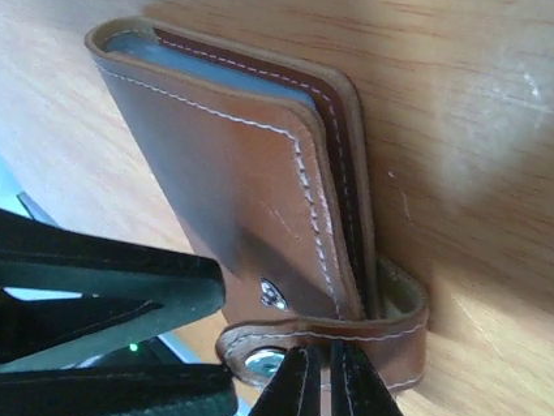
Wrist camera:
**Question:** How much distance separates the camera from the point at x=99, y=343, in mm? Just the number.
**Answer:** 135

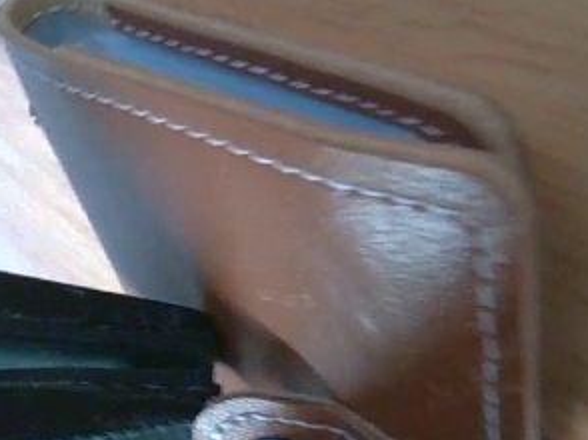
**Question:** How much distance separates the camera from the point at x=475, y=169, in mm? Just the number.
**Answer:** 62

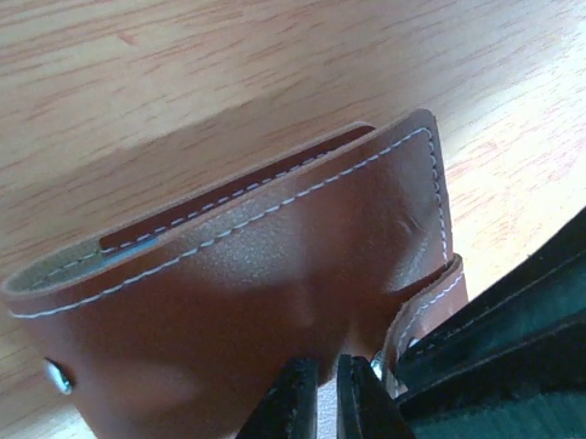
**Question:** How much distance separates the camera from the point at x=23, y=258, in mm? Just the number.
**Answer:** 77

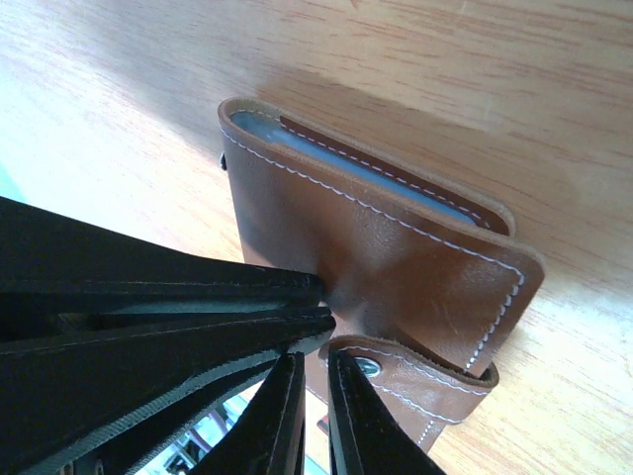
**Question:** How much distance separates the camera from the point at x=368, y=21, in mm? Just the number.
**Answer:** 69

